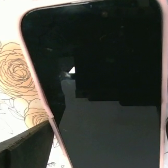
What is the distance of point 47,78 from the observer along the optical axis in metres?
0.122

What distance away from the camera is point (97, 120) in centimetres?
13.4

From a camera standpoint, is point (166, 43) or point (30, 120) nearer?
point (166, 43)

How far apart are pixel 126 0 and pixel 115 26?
1.3 centimetres

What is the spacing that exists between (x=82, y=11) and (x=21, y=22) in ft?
0.104

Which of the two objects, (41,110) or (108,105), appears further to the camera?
(41,110)

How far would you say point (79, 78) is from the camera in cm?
11.9

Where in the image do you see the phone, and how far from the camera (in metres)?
[99,87], 0.120 metres

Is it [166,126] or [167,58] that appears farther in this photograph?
[166,126]

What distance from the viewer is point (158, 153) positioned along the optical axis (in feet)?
0.476

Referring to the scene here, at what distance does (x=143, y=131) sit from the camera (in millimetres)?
135

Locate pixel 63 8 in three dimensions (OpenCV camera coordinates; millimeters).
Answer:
(-10, -36, 101)

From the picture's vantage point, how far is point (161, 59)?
0.107m

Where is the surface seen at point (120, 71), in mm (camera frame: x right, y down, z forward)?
(20, -7, 113)

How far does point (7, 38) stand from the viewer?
0.122 meters

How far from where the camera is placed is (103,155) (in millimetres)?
152

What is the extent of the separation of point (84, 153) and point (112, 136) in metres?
0.029
